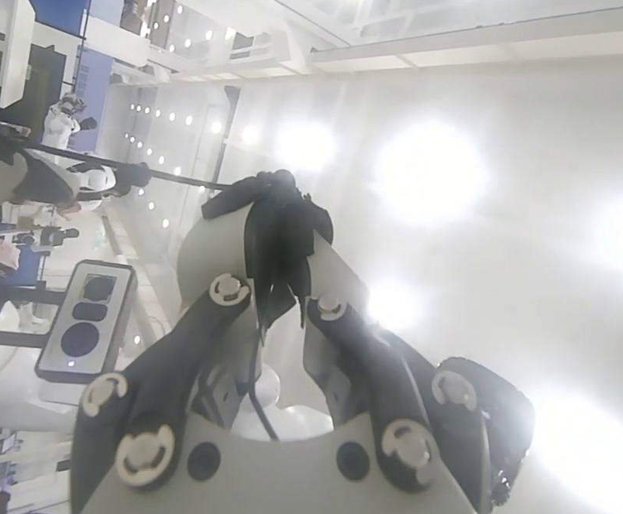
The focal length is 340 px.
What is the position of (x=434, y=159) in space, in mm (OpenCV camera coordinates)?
(872, -721, 2480)

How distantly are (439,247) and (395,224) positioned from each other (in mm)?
431

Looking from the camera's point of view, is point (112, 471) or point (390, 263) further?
point (390, 263)

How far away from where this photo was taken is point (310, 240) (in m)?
0.126

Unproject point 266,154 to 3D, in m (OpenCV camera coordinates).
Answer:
(-0.637, -1.463, 4.623)

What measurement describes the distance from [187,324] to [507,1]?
307.1cm

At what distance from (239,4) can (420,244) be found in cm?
313.1

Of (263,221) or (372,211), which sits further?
(372,211)

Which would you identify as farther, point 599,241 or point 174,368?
point 599,241

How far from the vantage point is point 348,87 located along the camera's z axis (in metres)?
3.454

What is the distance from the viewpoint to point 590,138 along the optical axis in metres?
1.970

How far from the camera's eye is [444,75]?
263.2 cm

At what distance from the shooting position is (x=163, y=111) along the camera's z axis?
631.9 centimetres

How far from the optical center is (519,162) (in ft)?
7.301

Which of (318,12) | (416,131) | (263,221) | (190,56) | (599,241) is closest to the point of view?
(263,221)

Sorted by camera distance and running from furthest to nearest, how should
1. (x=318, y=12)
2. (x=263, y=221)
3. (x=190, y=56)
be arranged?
1. (x=190, y=56)
2. (x=318, y=12)
3. (x=263, y=221)

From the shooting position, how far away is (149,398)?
2.82 inches

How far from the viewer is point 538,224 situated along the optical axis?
2.140m

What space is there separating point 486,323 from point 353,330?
2.595 m

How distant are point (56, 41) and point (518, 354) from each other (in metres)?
5.735

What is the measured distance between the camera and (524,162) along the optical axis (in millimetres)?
2208

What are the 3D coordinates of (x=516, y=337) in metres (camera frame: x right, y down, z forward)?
(1.216, 0.457, 2.253)

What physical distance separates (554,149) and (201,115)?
5524 millimetres
